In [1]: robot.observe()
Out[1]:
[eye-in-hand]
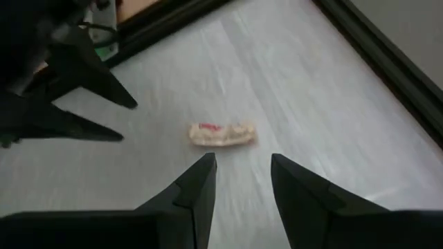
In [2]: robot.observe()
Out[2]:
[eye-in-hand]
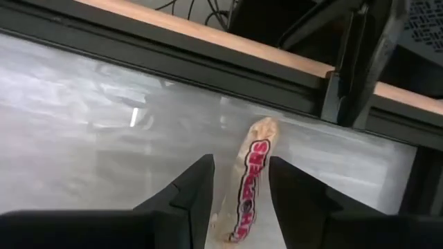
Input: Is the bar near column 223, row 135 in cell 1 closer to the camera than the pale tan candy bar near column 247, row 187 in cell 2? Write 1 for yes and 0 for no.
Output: 0
